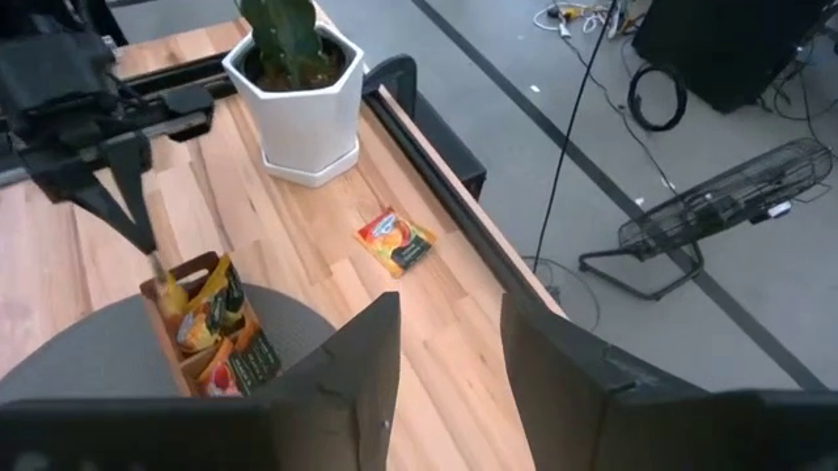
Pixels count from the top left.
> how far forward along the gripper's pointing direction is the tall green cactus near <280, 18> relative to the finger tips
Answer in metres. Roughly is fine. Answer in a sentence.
The gripper's remaining advance to be level with the tall green cactus near <280, 18> is 0.34 metres.
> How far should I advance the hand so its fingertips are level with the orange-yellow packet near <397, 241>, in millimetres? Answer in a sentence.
Measured along the approach axis, the fingertips are short of the orange-yellow packet near <397, 241> by 357 millimetres.
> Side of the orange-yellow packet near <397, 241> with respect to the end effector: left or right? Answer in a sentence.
From the hand's current position, the orange-yellow packet near <397, 241> is to the left.
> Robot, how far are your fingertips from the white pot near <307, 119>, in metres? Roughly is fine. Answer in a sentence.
Measured from the fingertips, the white pot near <307, 119> is 0.38 metres away.
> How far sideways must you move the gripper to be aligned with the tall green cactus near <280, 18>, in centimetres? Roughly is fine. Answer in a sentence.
The side-to-side move that centers the gripper on the tall green cactus near <280, 18> is 13 centimetres left.
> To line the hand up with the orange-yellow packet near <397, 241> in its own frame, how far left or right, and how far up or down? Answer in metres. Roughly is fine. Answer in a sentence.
The alignment correction needed for the orange-yellow packet near <397, 241> in the end effector's frame is 0.03 metres left and 0.12 metres down.
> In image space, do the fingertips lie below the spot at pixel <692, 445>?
No.
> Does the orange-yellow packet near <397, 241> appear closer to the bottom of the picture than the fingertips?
No.
